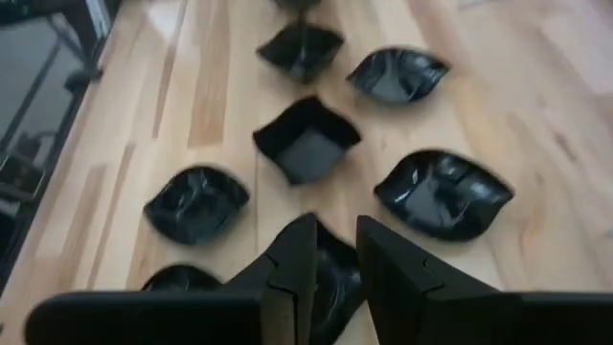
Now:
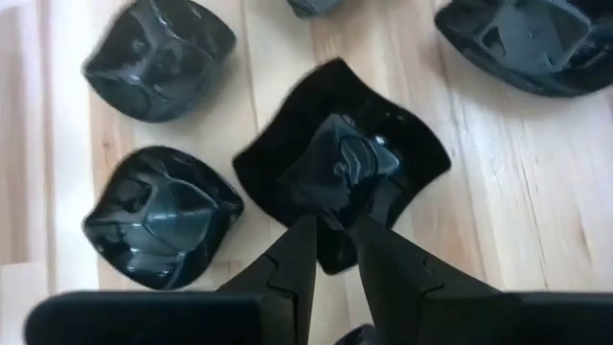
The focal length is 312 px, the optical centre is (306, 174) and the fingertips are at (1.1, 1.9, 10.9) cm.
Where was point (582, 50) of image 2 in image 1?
[466, 213]
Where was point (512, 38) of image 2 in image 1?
[423, 204]
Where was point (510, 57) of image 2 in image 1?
[421, 214]
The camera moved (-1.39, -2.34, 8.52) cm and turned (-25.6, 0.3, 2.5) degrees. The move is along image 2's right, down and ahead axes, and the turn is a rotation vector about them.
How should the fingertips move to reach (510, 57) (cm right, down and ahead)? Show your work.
In image 1: (421, 214)
Lens distortion: small
With the camera's turn undone = (421, 214) rotated by (25.6, -0.3, -2.5) degrees = (423, 65)
Disparity in x = 423 - 510 = -87 px
Pixels from centre = 423 - 306 = 117 px
Depth = (focal length * move right - pixels from centre * move ahead) / disparity = (312 * (-1.39) - 117 * 8.52) / (-87) = (-433.68 - 996.84) / (-87) = -1430.52 / (-87) = 16.4 cm
Right of the camera ≈ 10.9 cm
Down from the camera ≈ -6.3 cm
From the fingertips = (right, down, depth) - fingertips = (10.9, -6.3, 16.4) - (1.1, 1.9, 10.9) = (9.8, -8.2, 5.5) cm
If I closed now, would that point be between the fingertips? no
